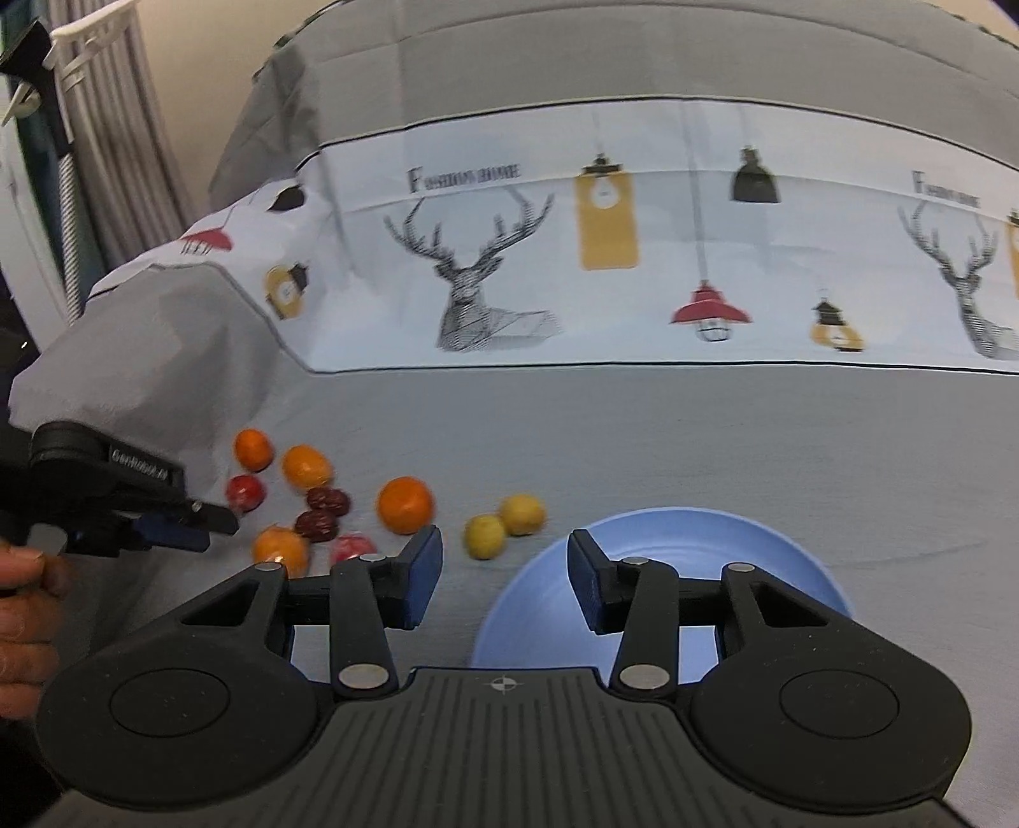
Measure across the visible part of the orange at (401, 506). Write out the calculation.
Actual size ~ 3.8 cm
Endpoints: (380, 520), (428, 490)
Apparent size = sqrt((428 - 380)**2 + (520 - 490)**2) = 57 px
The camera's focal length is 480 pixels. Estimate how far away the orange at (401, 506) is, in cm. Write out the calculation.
Distance = focal length * actual size / apparent size = 480 * 3.8 / 57 = 32.0 cm
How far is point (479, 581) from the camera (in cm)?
27.7
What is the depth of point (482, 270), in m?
0.510
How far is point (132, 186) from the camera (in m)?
0.632
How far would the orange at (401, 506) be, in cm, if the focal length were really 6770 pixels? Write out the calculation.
Distance = focal length * actual size / apparent size = 6770 * 3.8 / 57 = 451.3 cm
